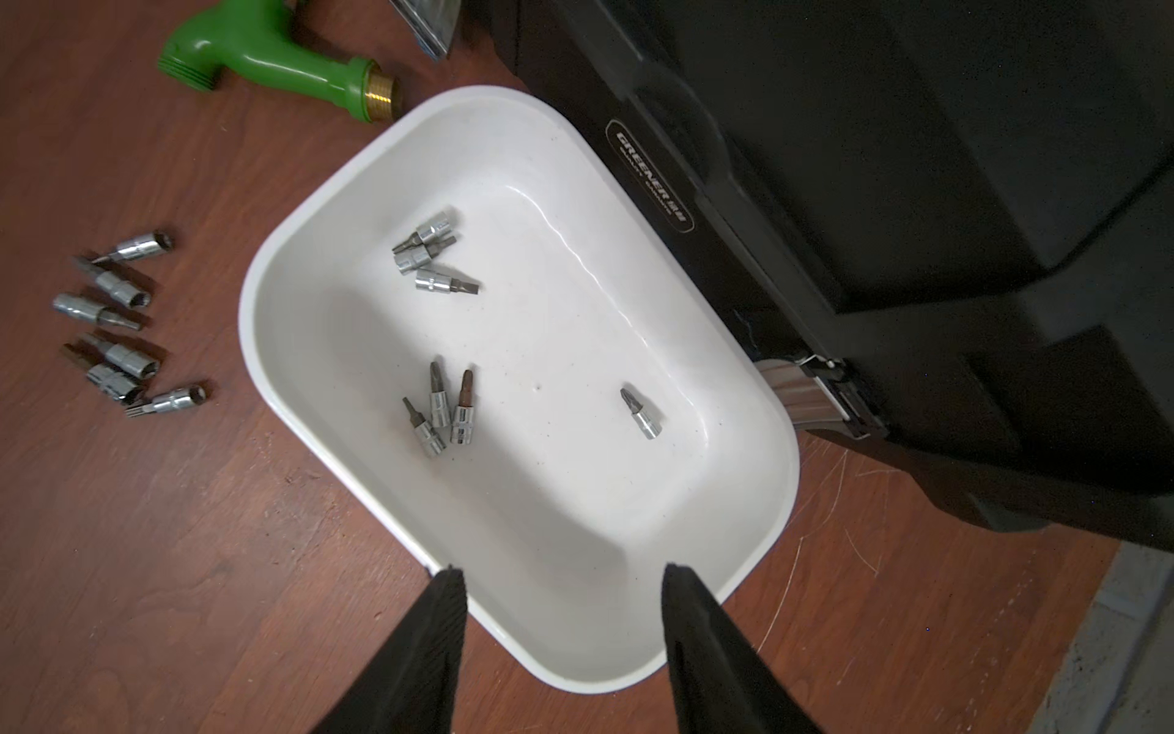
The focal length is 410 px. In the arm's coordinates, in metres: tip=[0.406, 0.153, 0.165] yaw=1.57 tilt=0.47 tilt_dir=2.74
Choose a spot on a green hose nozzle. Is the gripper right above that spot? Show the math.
Green hose nozzle: at (238, 37)
Going straight down, the gripper lands at: (519, 445)
Gap right in the image: about -0.131 m
Gap up in the image: about 0.185 m
Image right, in the arm's axes = (cos(yaw), sin(yaw)) = (cos(1.57), sin(1.57)) = (0.001, 1.000)
Image up, in the arm's axes = (-sin(yaw), cos(yaw)) = (-1.000, 0.001)
Move = gap right * image right + gap up * image up = -0.131 * (0.001, 1.000) + 0.185 * (-1.000, 0.001) = (-0.185, -0.131) m
Goal = tip + move = (0.406, 0.153) + (-0.185, -0.131) = (0.221, 0.022) m
Distance to move = sqrt((-0.185)^2 + (-0.131)^2) = 0.227 m
Lined up (within 0.02 m)? 0.227 >= 0.02, so no
